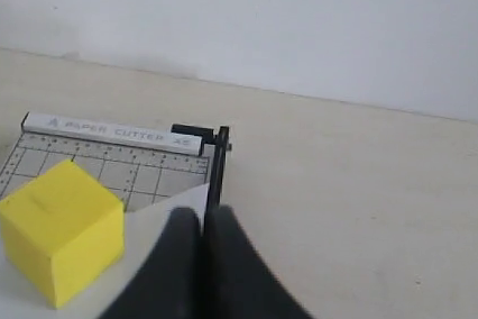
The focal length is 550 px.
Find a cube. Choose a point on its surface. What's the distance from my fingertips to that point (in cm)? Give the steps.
Where the fingertips would meet: pixel (202, 248), depth: about 12.1 cm
Cube: pixel (62, 222), depth: about 36.6 cm
Ahead = object depth - fingertip depth = 36.6 - 12.1 = 24.5 cm
Right of the fingertips: about -9.2 cm
Down from the fingertips: about 5.3 cm
Straight-line distance = sqrt(ahead^2 + right^2 + down^2) = sqrt(24.5^2 + (-9.2)^2 + 5.3^2) = 26.7 cm
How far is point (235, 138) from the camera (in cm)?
57.5
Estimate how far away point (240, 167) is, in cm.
54.4
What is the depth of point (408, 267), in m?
0.473
